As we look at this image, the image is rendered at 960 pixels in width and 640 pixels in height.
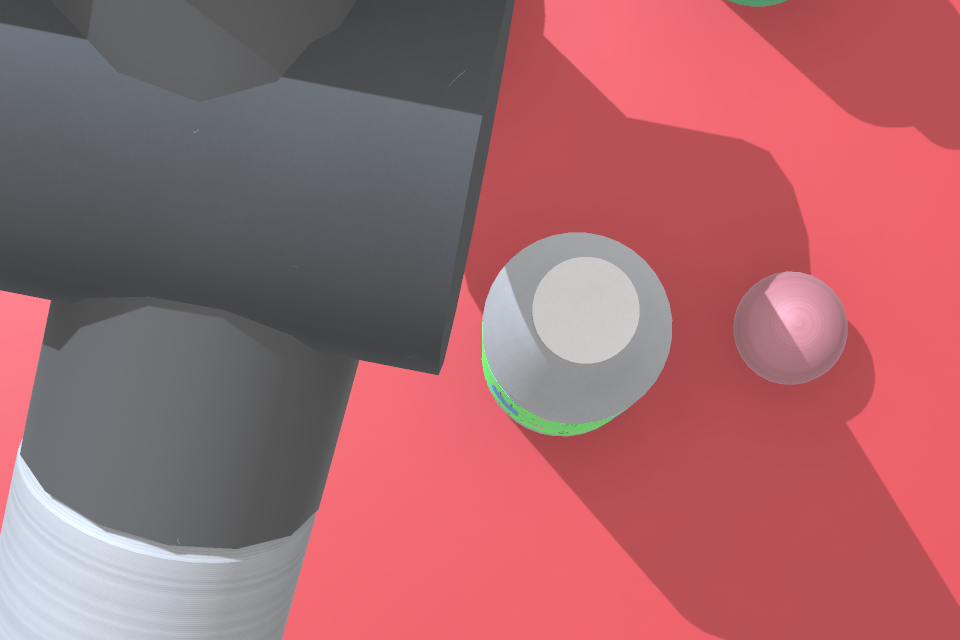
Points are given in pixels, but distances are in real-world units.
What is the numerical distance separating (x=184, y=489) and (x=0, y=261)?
0.168 ft

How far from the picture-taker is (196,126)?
351 millimetres

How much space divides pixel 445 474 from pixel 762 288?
13.1 cm

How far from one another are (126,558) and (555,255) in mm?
286

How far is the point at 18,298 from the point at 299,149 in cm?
47.2

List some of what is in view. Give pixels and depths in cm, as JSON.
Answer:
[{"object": "bottle", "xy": [574, 333], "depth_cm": 61.8}]

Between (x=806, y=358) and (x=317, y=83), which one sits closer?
(x=317, y=83)

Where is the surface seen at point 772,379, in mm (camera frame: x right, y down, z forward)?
(102, 21, 776)

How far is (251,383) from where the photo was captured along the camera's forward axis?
1.245 feet

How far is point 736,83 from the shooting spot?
809 mm

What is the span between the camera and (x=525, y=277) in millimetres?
657

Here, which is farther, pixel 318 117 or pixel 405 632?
pixel 405 632

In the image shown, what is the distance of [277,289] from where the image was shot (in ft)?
1.19

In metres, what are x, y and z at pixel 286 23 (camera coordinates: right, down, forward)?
(-0.030, -0.046, 0.348)

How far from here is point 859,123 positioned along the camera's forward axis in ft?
2.65

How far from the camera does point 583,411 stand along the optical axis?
66.5 cm

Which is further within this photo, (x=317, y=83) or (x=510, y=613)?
(x=510, y=613)

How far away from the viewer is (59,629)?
0.40 m
